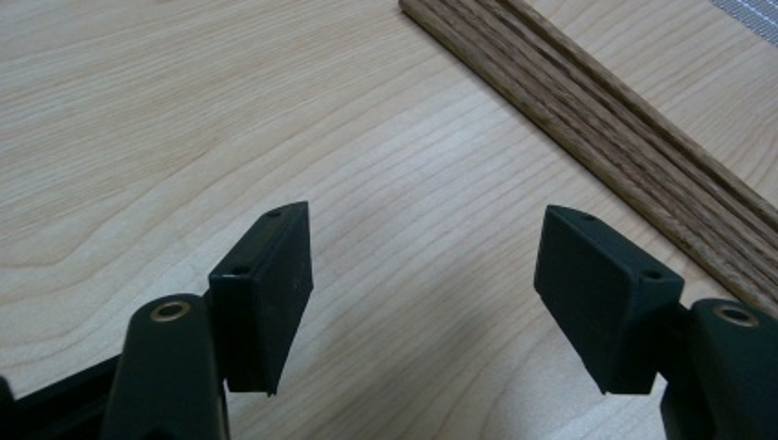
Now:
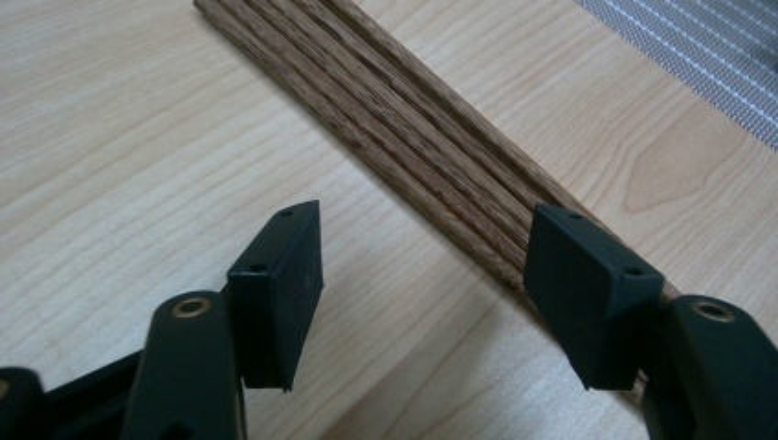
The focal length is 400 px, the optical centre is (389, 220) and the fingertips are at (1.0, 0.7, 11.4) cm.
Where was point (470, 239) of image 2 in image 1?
[649, 202]
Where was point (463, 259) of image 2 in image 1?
[639, 221]
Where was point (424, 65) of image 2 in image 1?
[596, 60]
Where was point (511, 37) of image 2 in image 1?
[665, 41]
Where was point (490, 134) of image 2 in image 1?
[659, 120]
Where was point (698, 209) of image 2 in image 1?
out of view
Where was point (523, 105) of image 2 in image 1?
[682, 99]
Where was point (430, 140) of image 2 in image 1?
[607, 122]
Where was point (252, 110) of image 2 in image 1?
[451, 90]
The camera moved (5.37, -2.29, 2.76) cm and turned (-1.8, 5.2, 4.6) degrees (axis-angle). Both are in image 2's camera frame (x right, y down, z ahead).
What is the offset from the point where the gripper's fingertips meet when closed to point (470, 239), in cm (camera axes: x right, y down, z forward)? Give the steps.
Same point in image 1: (649, 202)
Lens distortion: small
Corrected for the turn = (649, 202) rotated by (1.8, -5.2, -4.6) degrees = (598, 172)
Parallax in x = 598 − 470 = 128 px
Pixels from centre = 598 − 389 = 209 px
Depth = (focal length × move right − pixels from centre × move ahead) ÷ parallax = (400 × 5.37 − 209 × 2.76) ÷ 128 = (2148 − 576.84) ÷ 128 = 1571.16 ÷ 128 = 12.3 cm
Right of the camera = (x − centre x) × depth ÷ focal length = (470 − 389) × 12.3 ÷ 400 = 2.5 cm
Down from the camera = (y − centre y) × depth ÷ focal length = (239 − 220) × 12.3 ÷ 400 = 0.6 cm
From the fingertips = (right, down, depth) − fingertips = (2.5, 0.6, 12.3) − (1.0, 0.7, 11.4) = (1.5, -0.1, 0.9) cm
Between the fingers? maybe
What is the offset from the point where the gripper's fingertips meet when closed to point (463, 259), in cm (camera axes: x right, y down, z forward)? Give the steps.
Same point in image 1: (639, 221)
Lens distortion: small
Corrected for the turn = (639, 221) rotated by (1.8, -5.2, -4.6) degrees = (590, 191)
Parallax in x = 590 − 463 = 127 px
Pixels from centre = 590 − 389 = 201 px
Depth = (focal length × move right − pixels from centre × move ahead) ÷ parallax = (400 × 5.37 − 201 × 2.76) ÷ 127 = (2148 − 554.76) ÷ 127 = 1593.24 ÷ 127 = 12.5 cm
Right of the camera = (x − centre x) × depth ÷ focal length = (463 − 389) × 12.5 ÷ 400 = 2.3 cm
Down from the camera = (y − centre y) × depth ÷ focal length = (259 − 220) × 12.5 ÷ 400 = 1.2 cm
From the fingertips = (right, down, depth) − fingertips = (2.3, 1.2, 12.5) − (1.0, 0.7, 11.4) = (1.3, 0.5, 1.1) cm
Between the fingers? maybe
